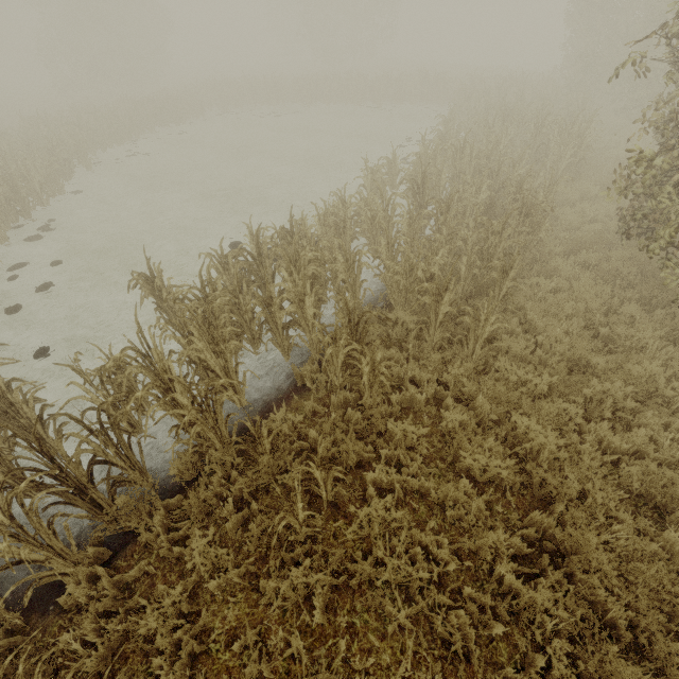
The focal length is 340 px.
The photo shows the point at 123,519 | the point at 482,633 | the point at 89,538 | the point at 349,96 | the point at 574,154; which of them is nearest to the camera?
the point at 482,633

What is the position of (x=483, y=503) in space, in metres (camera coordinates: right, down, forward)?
(1.70, 1.94, 4.02)

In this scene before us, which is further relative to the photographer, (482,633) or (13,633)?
(13,633)

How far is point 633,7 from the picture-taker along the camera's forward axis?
17.2 m

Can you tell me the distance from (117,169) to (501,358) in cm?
2095

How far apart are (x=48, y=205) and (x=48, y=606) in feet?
49.8

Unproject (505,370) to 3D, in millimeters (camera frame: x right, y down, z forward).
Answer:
(2642, 498, 5402)

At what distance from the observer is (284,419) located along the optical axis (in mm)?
5453

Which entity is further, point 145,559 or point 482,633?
point 145,559

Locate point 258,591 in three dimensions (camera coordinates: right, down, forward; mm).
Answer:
(-908, 2819, 3799)

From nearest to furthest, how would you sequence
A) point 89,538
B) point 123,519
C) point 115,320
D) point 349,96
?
point 123,519
point 89,538
point 115,320
point 349,96

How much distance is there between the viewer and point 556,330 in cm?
595

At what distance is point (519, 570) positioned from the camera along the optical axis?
3.62 meters

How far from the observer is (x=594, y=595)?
345cm

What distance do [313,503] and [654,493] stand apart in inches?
165

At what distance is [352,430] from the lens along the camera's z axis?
5090 mm

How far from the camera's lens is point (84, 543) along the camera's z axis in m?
4.04

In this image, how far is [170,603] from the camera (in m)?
3.44

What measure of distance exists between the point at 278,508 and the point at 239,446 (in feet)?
3.54

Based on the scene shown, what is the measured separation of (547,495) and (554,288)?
4.77 m

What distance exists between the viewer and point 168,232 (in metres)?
12.1

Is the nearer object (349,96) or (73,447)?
(73,447)
